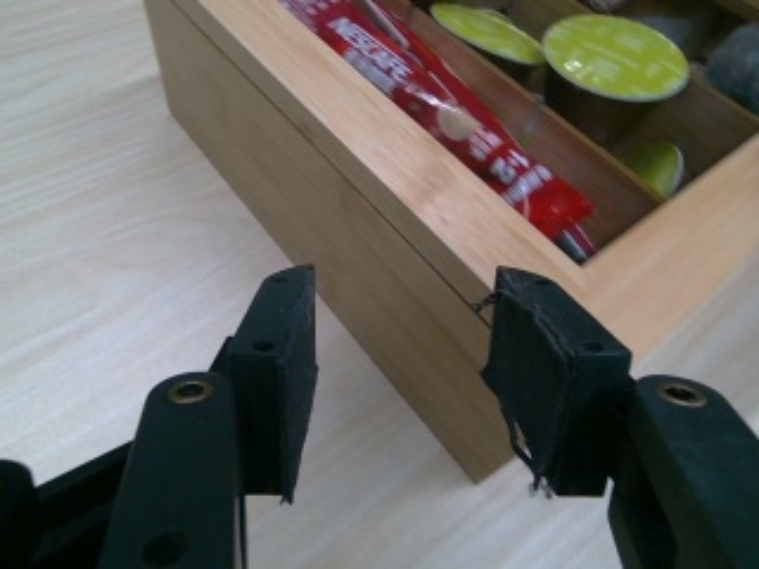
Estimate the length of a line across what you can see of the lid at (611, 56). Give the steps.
Physical size ≈ 5.3 cm
Opposite edges: (547, 35), (686, 81)
Size in the image = sqrt((686 - 547)^2 + (81 - 35)^2) = 146 px
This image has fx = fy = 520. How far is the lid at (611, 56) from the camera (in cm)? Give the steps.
Distance from the camera = focal length * physical size / size in the image = 520 * 5.3 / 146 = 18.9 cm
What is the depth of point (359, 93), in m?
0.155
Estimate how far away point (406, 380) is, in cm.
18.3
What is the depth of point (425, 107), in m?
0.167
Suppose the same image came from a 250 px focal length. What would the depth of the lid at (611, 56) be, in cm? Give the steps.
Distance from the camera = focal length * physical size / size in the image = 250 * 5.3 / 146 = 9.1 cm
